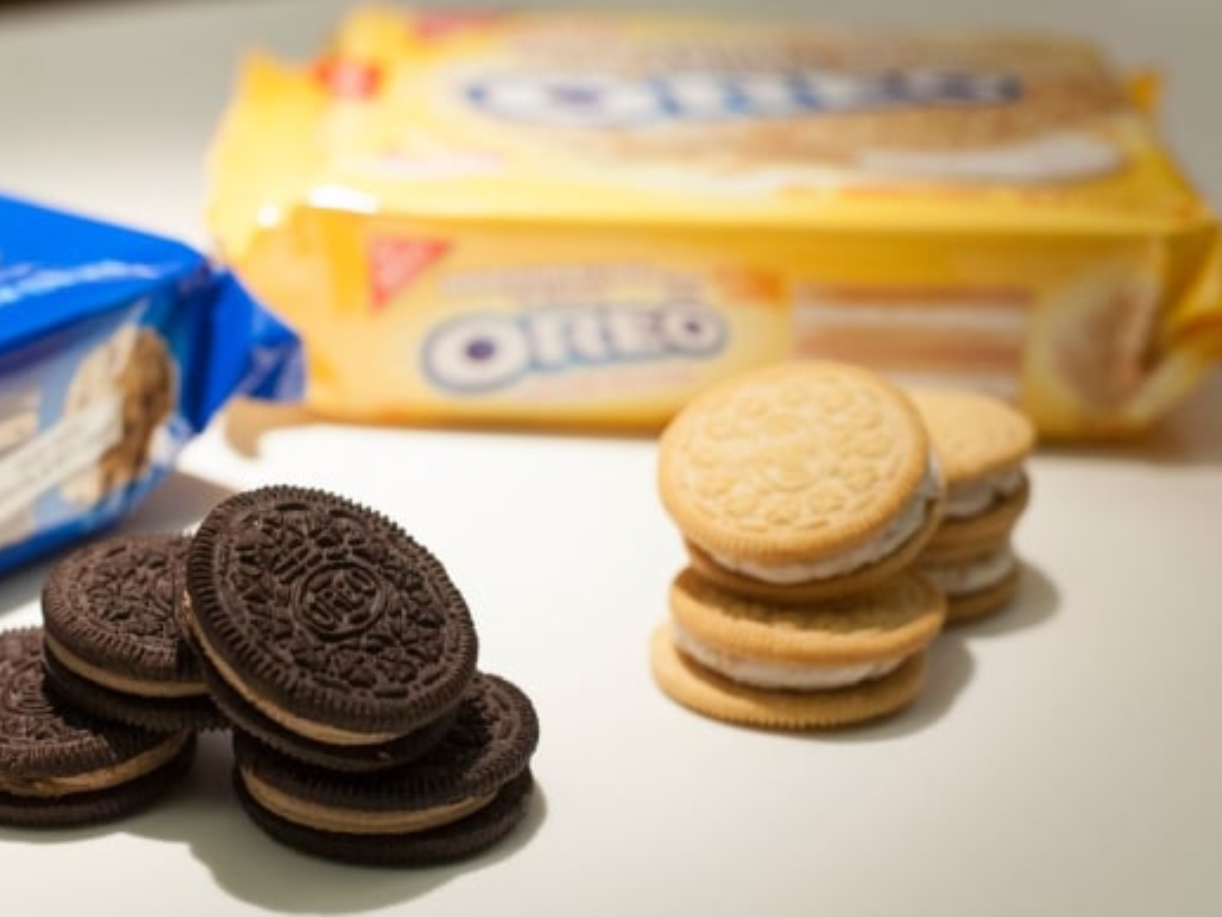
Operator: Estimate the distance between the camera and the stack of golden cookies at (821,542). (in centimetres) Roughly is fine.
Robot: 50
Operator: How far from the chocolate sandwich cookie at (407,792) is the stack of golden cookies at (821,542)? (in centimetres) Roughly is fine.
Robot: 8
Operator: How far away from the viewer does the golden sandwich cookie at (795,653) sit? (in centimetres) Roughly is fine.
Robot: 50
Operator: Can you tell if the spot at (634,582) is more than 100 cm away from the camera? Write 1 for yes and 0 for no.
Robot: 0
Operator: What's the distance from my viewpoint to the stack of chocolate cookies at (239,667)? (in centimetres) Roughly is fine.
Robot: 46
